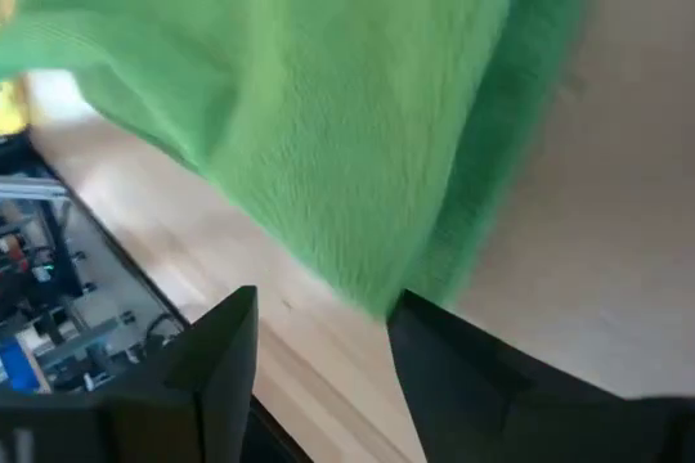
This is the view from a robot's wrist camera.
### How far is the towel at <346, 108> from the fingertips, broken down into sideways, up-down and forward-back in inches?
Right by 0.2 in, up by 1.9 in, forward by 0.7 in.

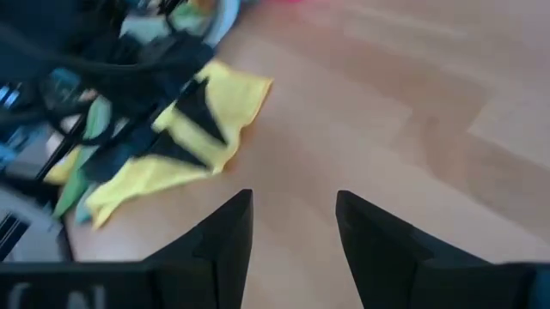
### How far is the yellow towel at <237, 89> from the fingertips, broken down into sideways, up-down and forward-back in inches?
Left by 2.5 in, up by 0.0 in, forward by 12.5 in.

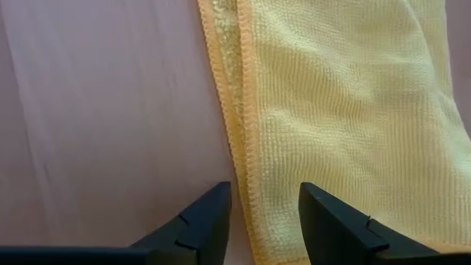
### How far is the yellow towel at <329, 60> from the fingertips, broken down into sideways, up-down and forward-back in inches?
Right by 1.3 in, up by 2.0 in, forward by 1.6 in.

